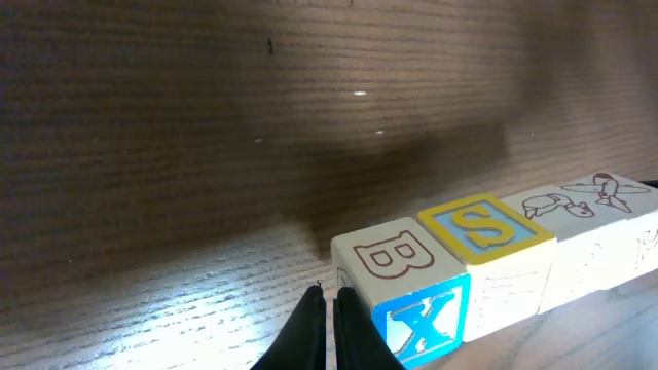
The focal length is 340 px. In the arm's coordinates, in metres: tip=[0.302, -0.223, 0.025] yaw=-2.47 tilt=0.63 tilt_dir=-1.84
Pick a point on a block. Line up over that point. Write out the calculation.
Block: at (409, 281)
Spot straight below the gripper: (283, 268)
Offset right in the picture ≈ 0.014 m
Offset up in the picture ≈ 0.011 m, after correcting for the viewing angle (in raw pixels, the point is below the landing spot)
Picture right, in the arm's axes = (cos(yaw), sin(yaw)) = (cos(-2.47), sin(-2.47)) = (-0.783, -0.622)
Picture up, in the arm's axes = (-sin(yaw), cos(yaw)) = (0.622, -0.783)
Move = offset right × picture right + offset up × picture up = 0.014 × (-0.783, -0.622) + 0.011 × (0.622, -0.783) = (-0.004, -0.017) m
Goal = tip + move = (0.302, -0.223) + (-0.004, -0.017) = (0.298, -0.240) m
Distance to move = √((-0.004)² + (-0.017)²) = 0.017 m
Lined up before the move (within 0.02 m)? 0.017 < 0.02, so yes
